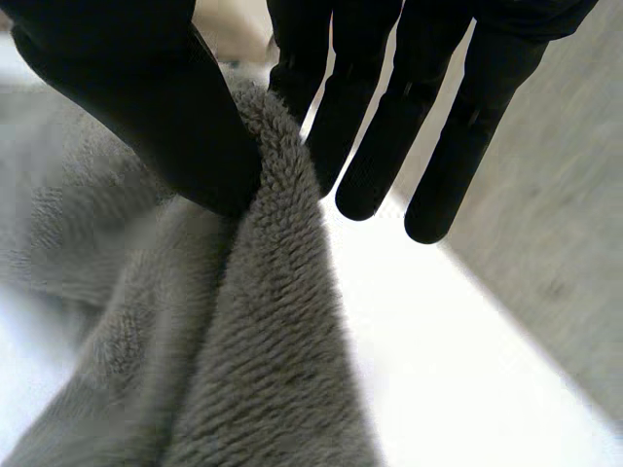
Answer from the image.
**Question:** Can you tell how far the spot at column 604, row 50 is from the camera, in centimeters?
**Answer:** ~45.9 cm

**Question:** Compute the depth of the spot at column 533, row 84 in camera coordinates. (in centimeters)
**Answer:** ~51.6 cm

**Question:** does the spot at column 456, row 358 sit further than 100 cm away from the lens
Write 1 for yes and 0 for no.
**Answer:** 0

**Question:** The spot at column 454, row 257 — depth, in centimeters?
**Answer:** ~58.8 cm

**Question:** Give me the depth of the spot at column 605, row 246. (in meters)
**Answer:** ~0.471 m

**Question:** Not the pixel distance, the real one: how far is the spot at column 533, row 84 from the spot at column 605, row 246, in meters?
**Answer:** ~0.232 m

